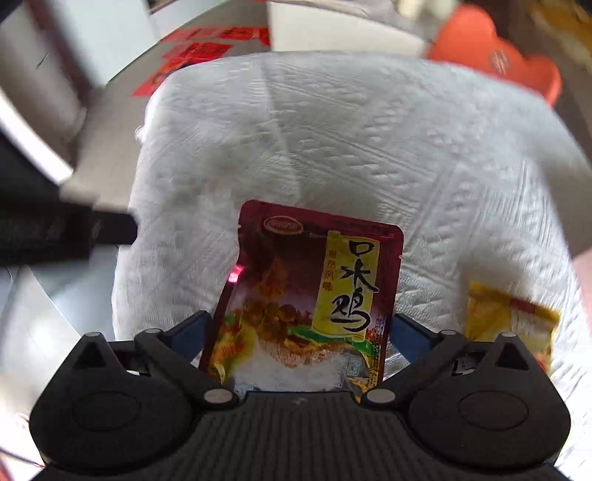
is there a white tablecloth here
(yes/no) yes
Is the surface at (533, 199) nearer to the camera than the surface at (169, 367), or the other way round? the surface at (169, 367)
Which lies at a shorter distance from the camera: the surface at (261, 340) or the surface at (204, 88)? the surface at (261, 340)
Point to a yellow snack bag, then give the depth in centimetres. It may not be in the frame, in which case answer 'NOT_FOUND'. (511, 322), 12.5 cm
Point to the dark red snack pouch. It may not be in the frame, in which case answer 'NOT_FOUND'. (315, 292)
